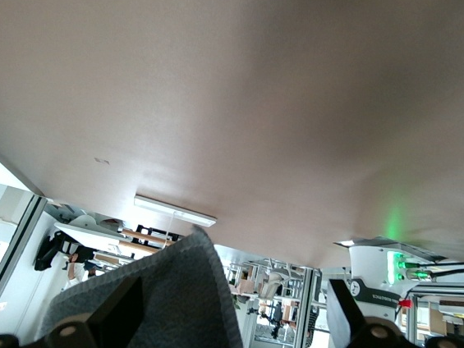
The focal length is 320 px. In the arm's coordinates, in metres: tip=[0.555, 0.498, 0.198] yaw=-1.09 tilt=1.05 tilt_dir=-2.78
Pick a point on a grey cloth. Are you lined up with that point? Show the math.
Grey cloth: pixel (188, 327)
Spot straight below the gripper: (238, 285)
Offset right in the picture ≈ -0.021 m
Offset up in the picture ≈ -0.001 m
Picture right, in the arm's axes = (cos(yaw), sin(yaw)) = (cos(-1.09), sin(-1.09)) = (0.462, -0.887)
Picture up, in the arm's axes = (-sin(yaw), cos(yaw)) = (0.887, 0.462)
Move = offset right · picture right + offset up · picture up = -0.021 · (0.462, -0.887) + (-0.001) · (0.887, 0.462) = (-0.011, 0.018) m
New position = tip + move = (0.555, 0.498) + (-0.011, 0.018) = (0.544, 0.516) m
Length of the move = √((-0.011)² + 0.018²) = 0.021 m
Lined up (within 0.02 m)? 0.021 ≥ 0.02, so no
